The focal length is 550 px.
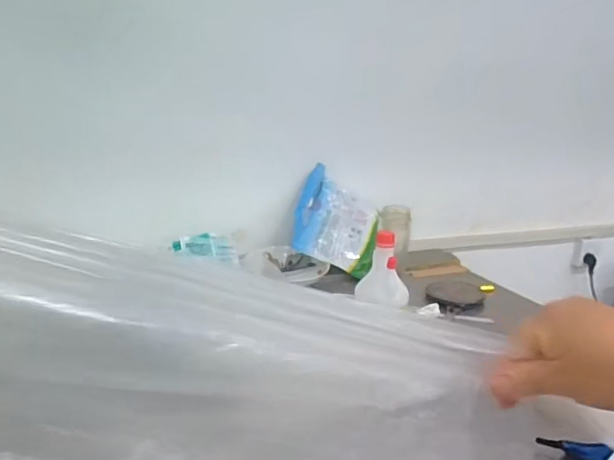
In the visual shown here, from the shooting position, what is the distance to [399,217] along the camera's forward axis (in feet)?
3.96

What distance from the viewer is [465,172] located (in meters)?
1.97

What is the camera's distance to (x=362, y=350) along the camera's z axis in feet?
1.11

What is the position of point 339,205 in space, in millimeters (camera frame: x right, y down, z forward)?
(76, -59, 1297)

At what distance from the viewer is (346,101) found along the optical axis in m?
1.88

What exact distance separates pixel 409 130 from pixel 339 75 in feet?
1.03

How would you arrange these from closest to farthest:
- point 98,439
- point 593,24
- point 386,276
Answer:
point 98,439, point 386,276, point 593,24

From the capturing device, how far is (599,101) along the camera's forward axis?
5.916ft

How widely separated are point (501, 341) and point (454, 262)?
1093 mm

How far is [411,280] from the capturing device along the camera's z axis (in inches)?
51.08

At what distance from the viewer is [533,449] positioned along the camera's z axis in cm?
72.2

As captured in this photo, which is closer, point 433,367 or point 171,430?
point 171,430

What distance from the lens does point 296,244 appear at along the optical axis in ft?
4.17

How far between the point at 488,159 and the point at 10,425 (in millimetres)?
1853

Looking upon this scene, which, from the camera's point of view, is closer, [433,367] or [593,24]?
[433,367]

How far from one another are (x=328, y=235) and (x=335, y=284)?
115 mm

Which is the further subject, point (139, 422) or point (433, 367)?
point (433, 367)

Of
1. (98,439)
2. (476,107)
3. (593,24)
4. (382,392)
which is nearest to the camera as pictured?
(98,439)

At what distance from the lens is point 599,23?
1.66 m

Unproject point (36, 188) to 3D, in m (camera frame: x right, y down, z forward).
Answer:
(-0.629, -0.095, 1.274)

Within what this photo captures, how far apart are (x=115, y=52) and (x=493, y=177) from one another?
1305 mm

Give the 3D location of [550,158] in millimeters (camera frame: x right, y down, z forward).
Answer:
(836, -247, 1883)

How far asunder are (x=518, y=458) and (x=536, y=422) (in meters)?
0.06
